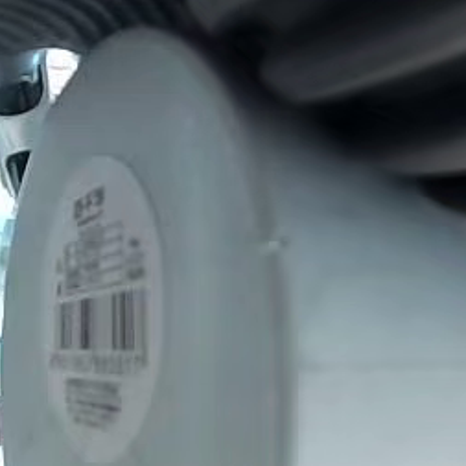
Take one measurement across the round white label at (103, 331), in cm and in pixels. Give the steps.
Physical span ≈ 4.3 cm
Edge pixels: (103, 157), (103, 463)
Span in the image = 463 − 157 = 306 px
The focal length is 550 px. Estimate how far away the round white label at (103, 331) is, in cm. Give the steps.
Depth = focal length × physical span ÷ span in the image = 550 × 4.3 ÷ 306 = 7.7 cm
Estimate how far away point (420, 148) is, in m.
0.06
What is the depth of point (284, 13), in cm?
6.0
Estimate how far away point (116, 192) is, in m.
0.08
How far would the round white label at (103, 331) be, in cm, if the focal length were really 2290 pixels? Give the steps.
Depth = focal length × physical span ÷ span in the image = 2290 × 4.3 ÷ 306 = 32.2 cm
